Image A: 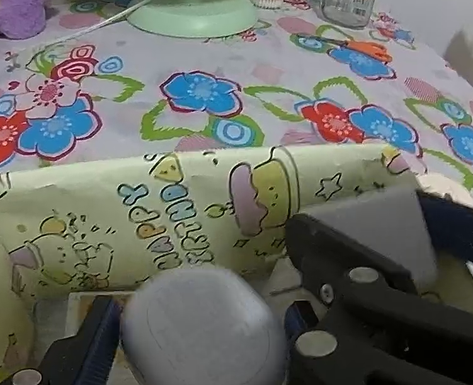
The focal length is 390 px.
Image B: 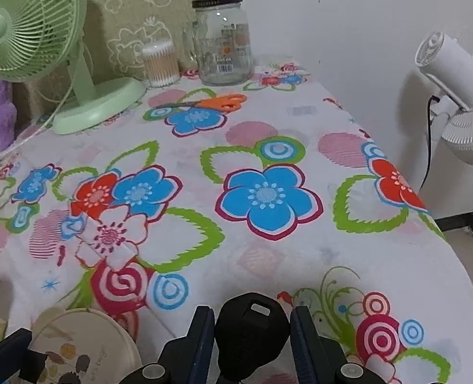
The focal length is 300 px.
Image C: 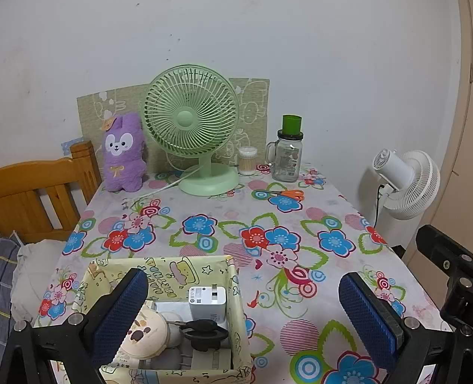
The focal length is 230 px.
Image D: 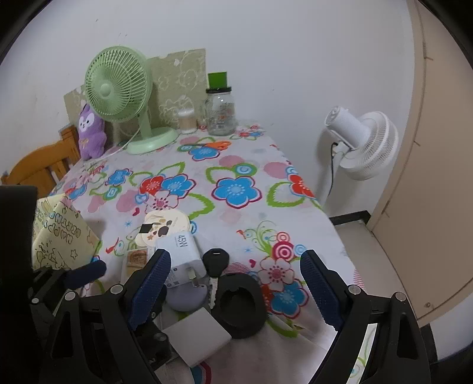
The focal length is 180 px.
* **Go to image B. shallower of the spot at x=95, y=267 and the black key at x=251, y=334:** the black key at x=251, y=334
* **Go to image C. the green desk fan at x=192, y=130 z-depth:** 459mm
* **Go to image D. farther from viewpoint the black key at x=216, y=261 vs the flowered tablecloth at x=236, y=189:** the flowered tablecloth
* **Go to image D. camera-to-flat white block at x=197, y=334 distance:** 117mm
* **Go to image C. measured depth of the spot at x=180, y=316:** 281mm
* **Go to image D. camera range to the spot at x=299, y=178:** 319mm
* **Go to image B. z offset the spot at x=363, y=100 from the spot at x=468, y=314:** 484mm
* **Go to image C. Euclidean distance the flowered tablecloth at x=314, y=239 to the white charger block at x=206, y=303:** 272mm
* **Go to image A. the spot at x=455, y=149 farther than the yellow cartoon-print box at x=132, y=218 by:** 192mm
